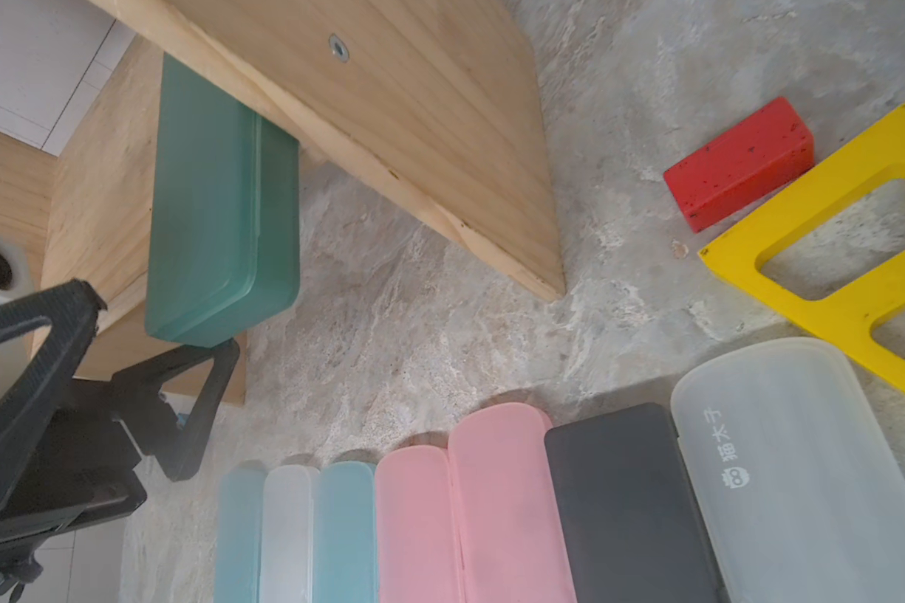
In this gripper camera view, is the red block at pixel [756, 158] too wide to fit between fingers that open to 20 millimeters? yes
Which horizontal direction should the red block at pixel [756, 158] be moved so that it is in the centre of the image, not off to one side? left
